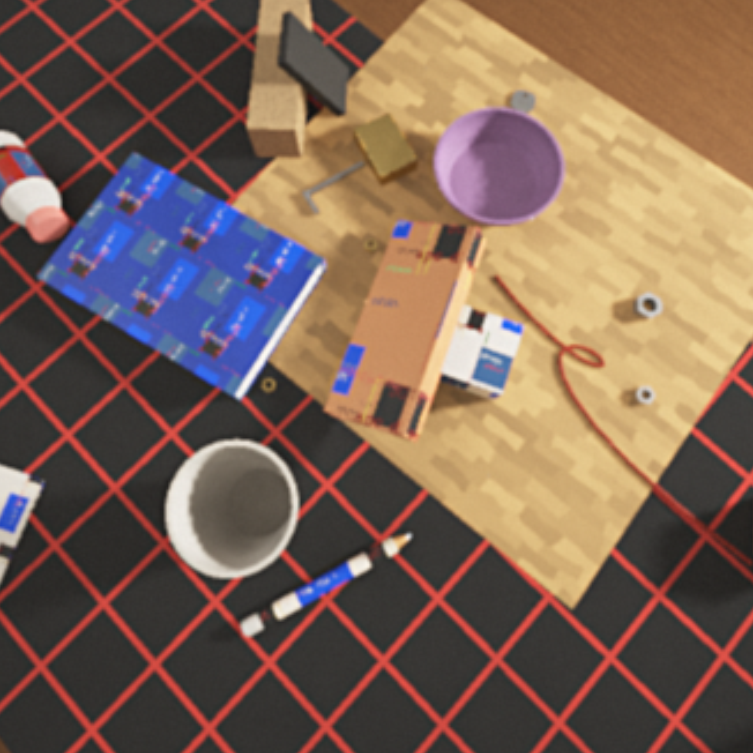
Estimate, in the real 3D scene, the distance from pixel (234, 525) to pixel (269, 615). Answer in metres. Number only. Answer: 0.070
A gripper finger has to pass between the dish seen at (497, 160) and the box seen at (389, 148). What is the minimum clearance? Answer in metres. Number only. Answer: 0.018
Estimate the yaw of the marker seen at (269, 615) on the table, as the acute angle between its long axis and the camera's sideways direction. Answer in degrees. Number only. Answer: 28
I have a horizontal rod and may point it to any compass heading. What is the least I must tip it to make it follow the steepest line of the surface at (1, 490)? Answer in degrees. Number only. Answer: 0
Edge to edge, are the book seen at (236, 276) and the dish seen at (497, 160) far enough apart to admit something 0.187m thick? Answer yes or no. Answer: No.
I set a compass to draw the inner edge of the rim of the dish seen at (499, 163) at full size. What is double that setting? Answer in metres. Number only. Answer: 0.104
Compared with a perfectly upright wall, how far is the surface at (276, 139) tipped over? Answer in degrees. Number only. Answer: 2
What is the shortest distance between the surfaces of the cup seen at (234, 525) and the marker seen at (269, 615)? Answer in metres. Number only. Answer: 0.041
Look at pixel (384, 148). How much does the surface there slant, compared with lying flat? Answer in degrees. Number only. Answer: 1
